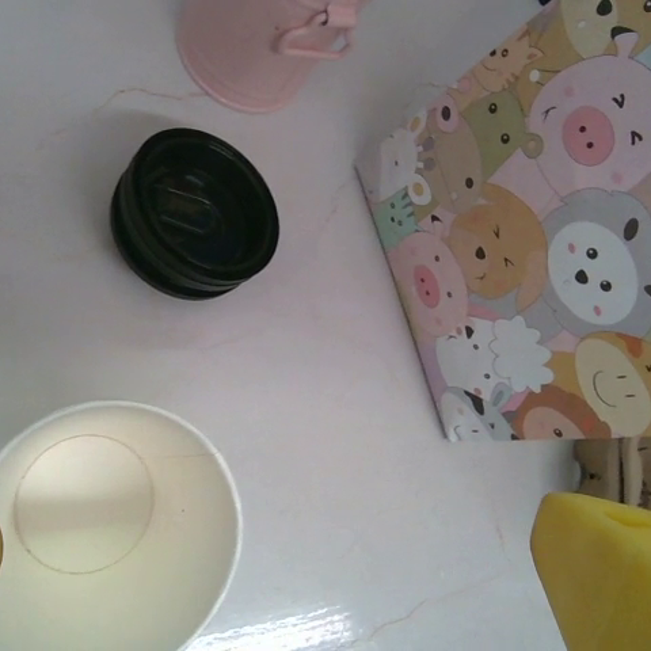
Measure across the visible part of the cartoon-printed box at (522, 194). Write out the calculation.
Real size ≈ 21.4 cm
Edges: (522, 27), (522, 438)
Size in the image = 438 - 27 = 411 px
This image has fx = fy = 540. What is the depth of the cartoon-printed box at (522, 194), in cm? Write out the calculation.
Depth = focal length * real size / size in the image = 540 * 21.4 / 411 = 28.1 cm
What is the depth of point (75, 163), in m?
0.304
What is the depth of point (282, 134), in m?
0.365
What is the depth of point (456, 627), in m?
0.346
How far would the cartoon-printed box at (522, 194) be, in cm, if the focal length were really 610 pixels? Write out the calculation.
Depth = focal length * real size / size in the image = 610 * 21.4 / 411 = 31.8 cm
